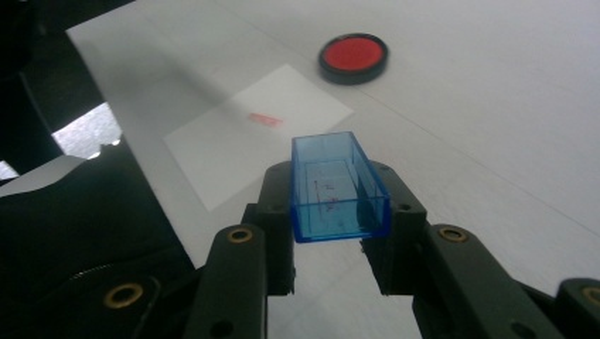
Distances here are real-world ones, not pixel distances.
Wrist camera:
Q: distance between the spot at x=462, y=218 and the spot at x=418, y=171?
~4.4 cm
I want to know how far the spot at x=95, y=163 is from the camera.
~31.8 cm
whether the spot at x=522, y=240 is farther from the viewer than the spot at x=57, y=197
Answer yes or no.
No
